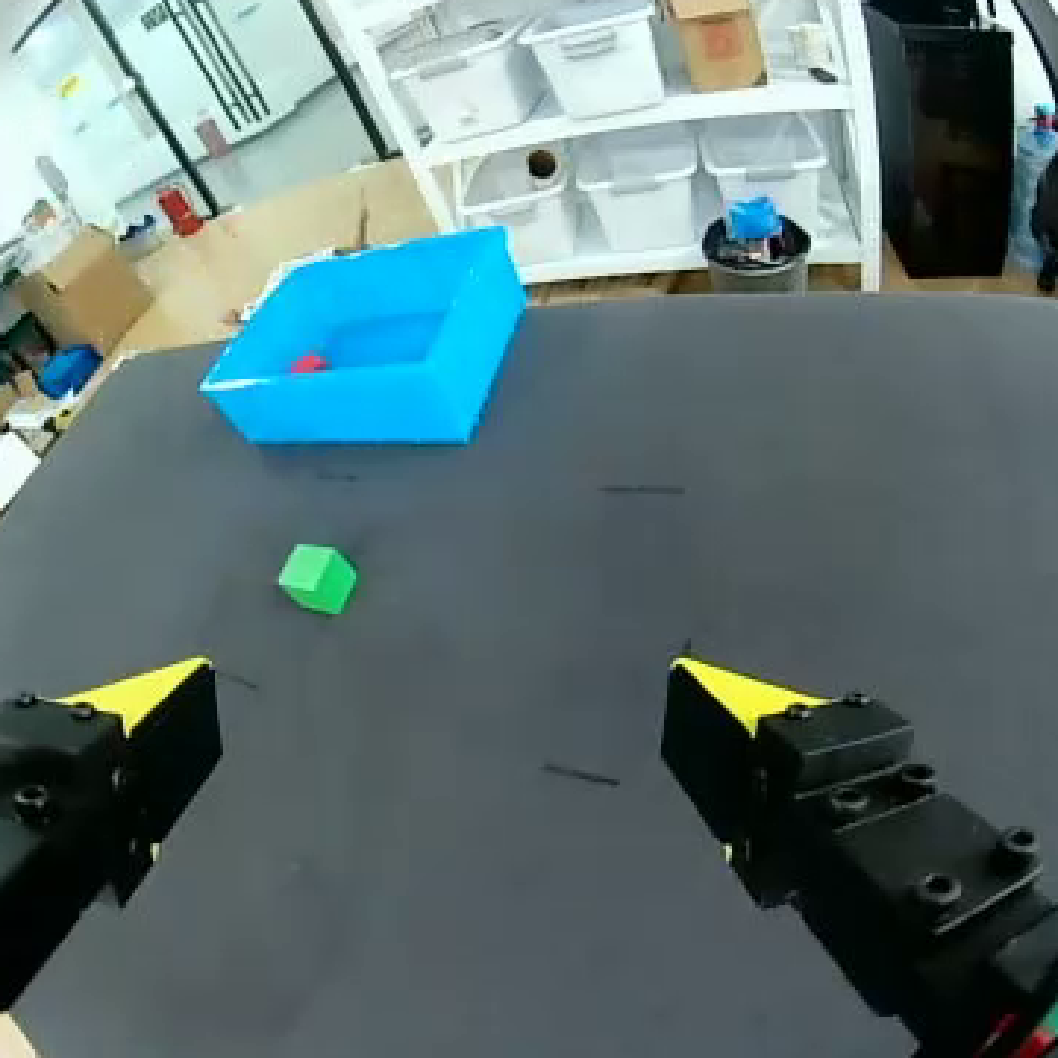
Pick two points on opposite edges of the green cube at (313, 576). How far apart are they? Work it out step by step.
Real span ≈ 4.6 cm
Opposite edges: (282, 566), (354, 590)
Span in pixels = sqrt((354 - 282)^2 + (590 - 566)^2) = 76 px
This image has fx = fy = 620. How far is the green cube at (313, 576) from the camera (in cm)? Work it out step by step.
Distance from the camera = focal length * real span / span in pixels = 620 * 4.6 / 76 = 37.5 cm
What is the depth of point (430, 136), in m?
1.497
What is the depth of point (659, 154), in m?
1.423
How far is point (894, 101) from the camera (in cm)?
108.7
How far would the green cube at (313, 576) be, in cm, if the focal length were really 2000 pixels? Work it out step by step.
Distance from the camera = focal length * real span / span in pixels = 2000 * 4.6 / 76 = 121.1 cm
